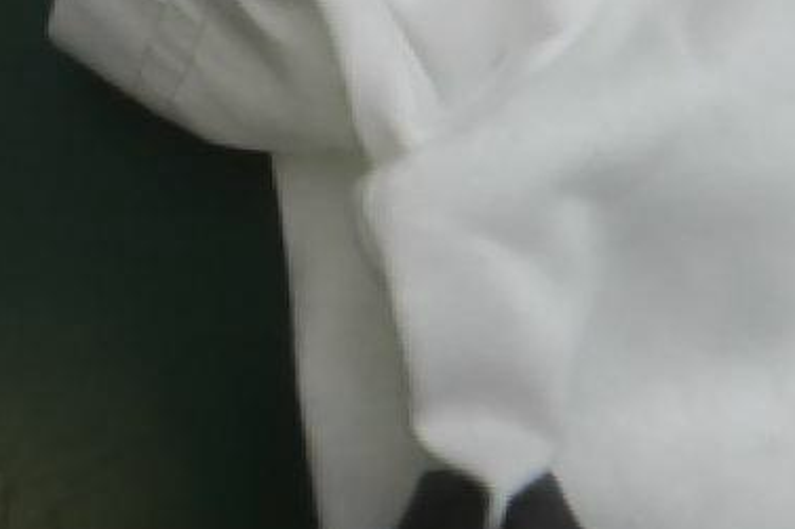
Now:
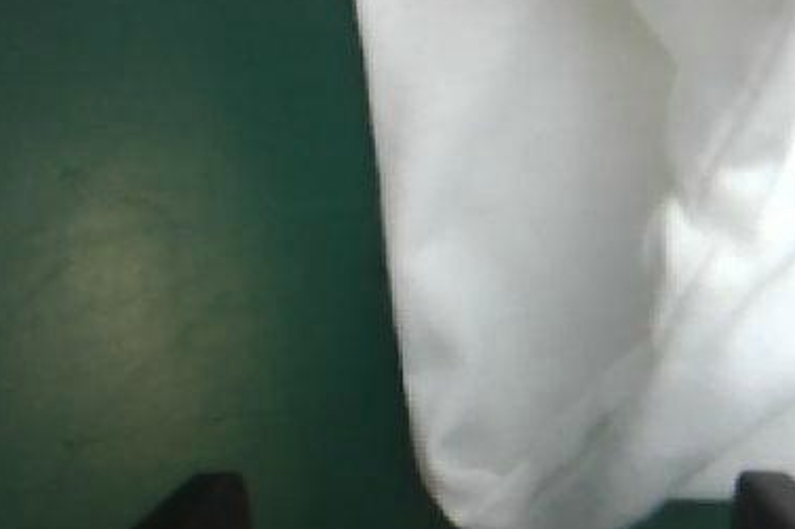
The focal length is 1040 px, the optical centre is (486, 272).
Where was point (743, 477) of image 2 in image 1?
on the gripper
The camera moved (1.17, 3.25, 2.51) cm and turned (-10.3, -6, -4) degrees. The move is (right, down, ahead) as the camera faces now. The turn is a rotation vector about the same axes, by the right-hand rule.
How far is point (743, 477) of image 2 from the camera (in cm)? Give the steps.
Same point in image 1: it moves with the camera, so can't triangulate
Depth by eye ~ 11.6 cm
